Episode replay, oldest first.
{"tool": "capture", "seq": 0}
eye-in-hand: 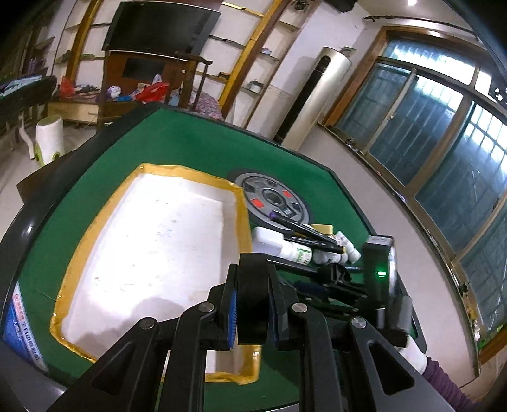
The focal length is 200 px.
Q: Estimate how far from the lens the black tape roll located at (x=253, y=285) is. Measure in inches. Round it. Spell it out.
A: four inches
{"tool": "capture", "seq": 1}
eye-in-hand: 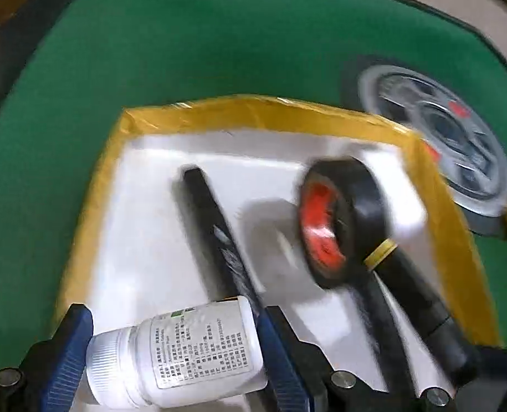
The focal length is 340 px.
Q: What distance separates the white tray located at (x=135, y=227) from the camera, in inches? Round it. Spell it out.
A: six inches
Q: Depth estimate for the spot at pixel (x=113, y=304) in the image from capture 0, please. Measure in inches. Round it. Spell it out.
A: six inches
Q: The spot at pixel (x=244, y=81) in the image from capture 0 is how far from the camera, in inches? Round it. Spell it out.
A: seventy-one inches
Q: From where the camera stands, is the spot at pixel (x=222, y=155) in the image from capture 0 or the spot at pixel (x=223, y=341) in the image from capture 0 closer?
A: the spot at pixel (x=223, y=341) in the image from capture 0
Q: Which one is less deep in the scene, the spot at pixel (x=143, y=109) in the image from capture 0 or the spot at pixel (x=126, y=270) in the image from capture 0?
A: the spot at pixel (x=126, y=270) in the image from capture 0
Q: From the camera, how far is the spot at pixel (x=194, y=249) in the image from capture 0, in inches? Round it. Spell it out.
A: ten inches
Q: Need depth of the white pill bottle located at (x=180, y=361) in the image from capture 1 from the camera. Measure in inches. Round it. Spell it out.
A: four inches
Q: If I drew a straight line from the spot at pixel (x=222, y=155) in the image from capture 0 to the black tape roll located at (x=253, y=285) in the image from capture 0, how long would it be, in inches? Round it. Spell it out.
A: eighteen inches
